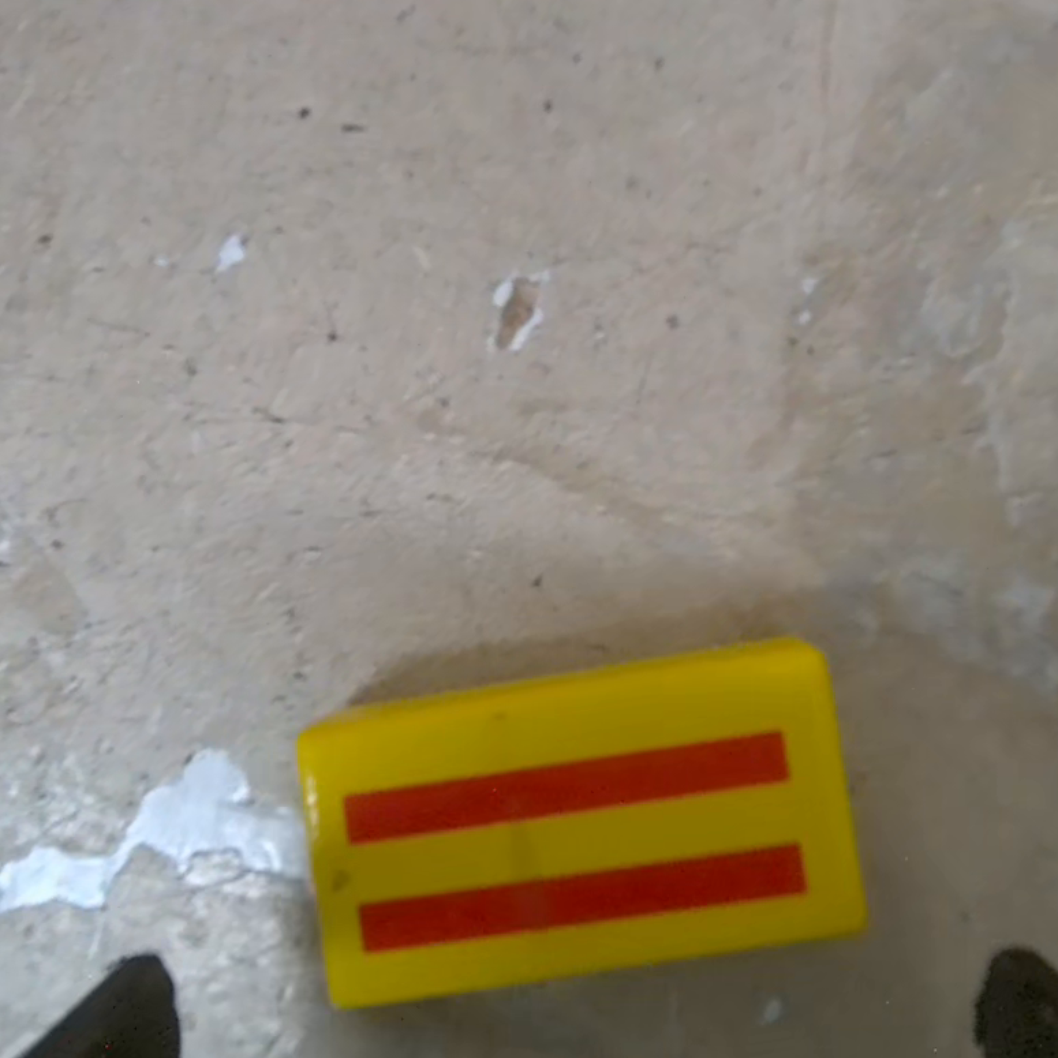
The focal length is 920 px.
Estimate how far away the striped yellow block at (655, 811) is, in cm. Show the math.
Actual size ≈ 5.8 cm
Edges: (310, 862), (846, 783)
Apparent size = √((846 - 310)² + (862 - 783)²) = 542 px
Depth = focal length · actual size / apparent size = 920 · 5.8 / 542 = 9.8 cm
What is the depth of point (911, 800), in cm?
10.9
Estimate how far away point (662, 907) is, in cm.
9.7
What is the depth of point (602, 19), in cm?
11.7
